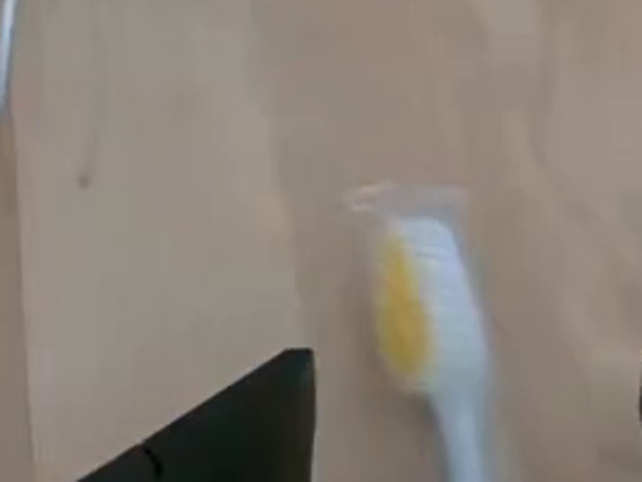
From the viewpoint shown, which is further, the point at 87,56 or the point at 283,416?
the point at 87,56

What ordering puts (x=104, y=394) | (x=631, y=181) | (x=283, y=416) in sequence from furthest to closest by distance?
(x=631, y=181) → (x=104, y=394) → (x=283, y=416)

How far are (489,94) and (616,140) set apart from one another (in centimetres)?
2.9

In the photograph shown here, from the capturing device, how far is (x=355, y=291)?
14.5 centimetres

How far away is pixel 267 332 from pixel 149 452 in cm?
6.8

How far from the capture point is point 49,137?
152 mm

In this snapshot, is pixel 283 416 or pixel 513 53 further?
pixel 513 53

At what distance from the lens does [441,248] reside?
0.477ft

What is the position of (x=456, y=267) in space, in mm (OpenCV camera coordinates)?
(26, 5, 145)

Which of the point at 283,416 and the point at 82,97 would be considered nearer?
the point at 283,416

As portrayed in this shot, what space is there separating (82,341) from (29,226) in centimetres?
2.4

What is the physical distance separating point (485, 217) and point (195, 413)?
8.6 cm

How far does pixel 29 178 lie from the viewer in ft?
0.489

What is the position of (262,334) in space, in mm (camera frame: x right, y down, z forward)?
(-10, 17, 141)

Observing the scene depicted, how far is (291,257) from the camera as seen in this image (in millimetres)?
147

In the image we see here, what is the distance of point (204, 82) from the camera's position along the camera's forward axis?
0.522 feet

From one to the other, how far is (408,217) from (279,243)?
0.084 feet

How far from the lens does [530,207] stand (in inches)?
6.04

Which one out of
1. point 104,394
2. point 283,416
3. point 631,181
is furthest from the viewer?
point 631,181

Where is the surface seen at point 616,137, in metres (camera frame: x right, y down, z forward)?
(0.064, -0.022, 0.161)

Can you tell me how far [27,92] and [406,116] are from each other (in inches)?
2.91

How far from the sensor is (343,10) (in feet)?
0.549

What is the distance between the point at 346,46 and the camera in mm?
164
